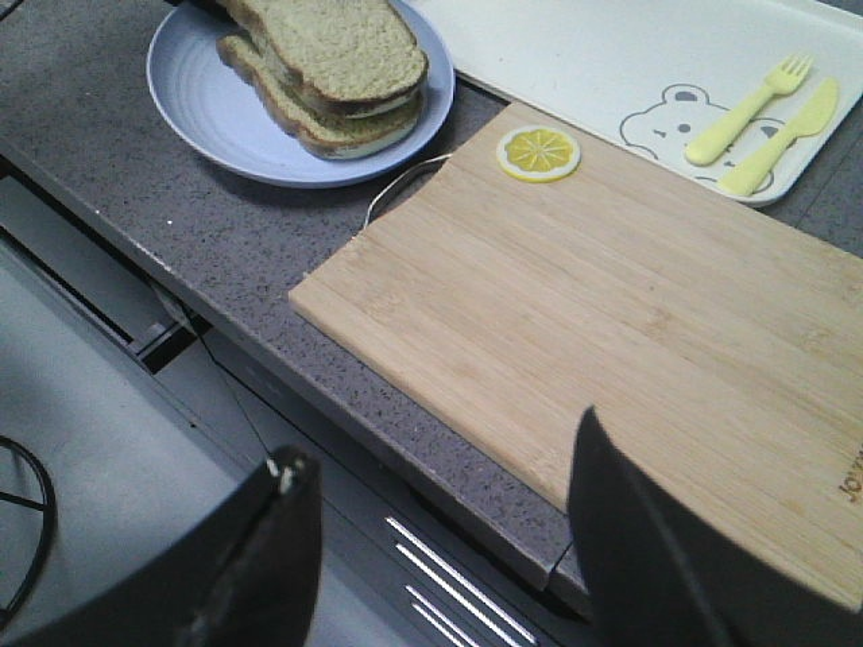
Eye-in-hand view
> Determine whether the lemon is narrower than 8.7 centimetres. Return a boolean.
True
> What's the depth of the bread seen at (x=328, y=135) in this frame? Roughly is fine.
Looks like 48 centimetres.
